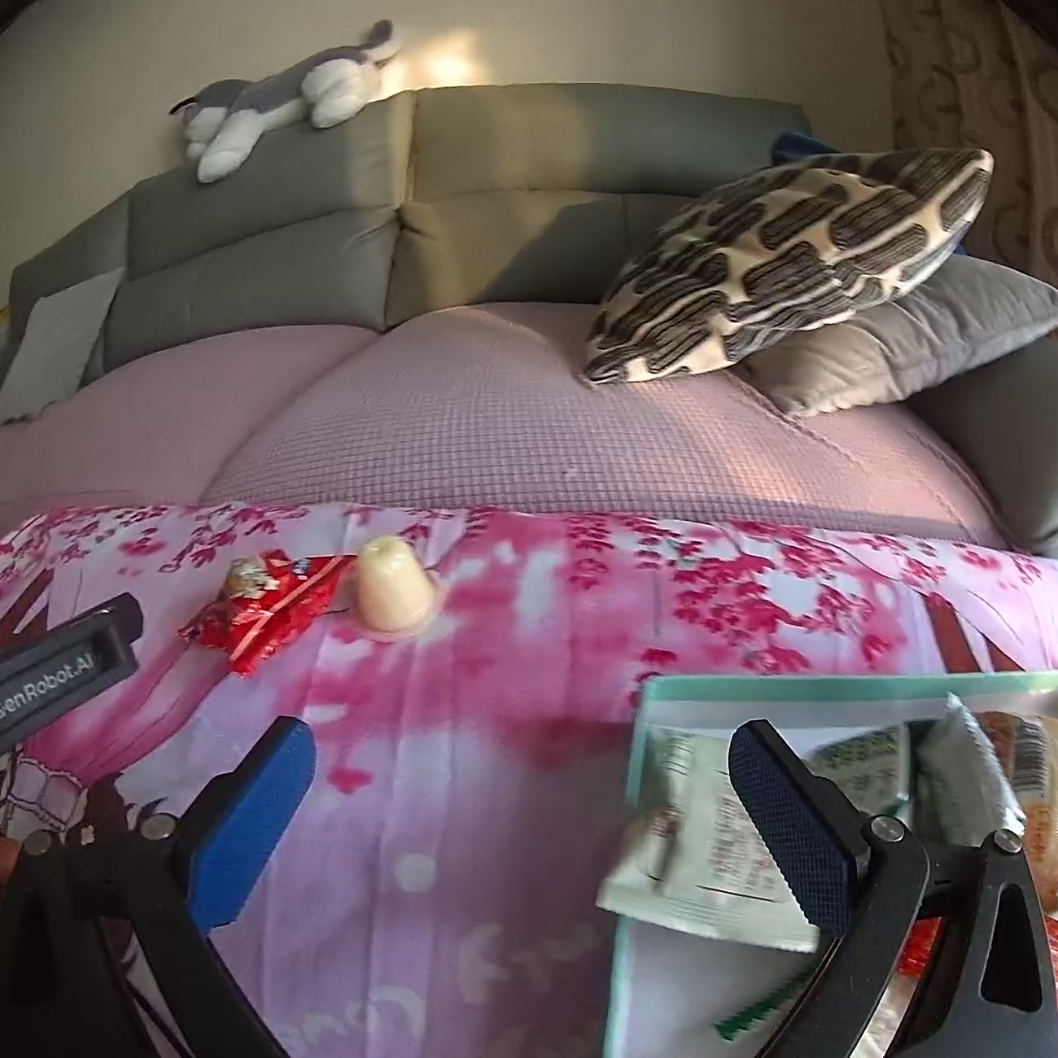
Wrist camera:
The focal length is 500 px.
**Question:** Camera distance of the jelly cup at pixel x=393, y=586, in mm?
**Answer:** 219mm

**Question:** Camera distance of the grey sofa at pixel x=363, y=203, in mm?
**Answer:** 712mm

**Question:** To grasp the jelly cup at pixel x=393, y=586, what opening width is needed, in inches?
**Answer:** 1.5in

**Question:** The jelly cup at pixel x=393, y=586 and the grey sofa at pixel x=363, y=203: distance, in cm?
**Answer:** 88.5cm

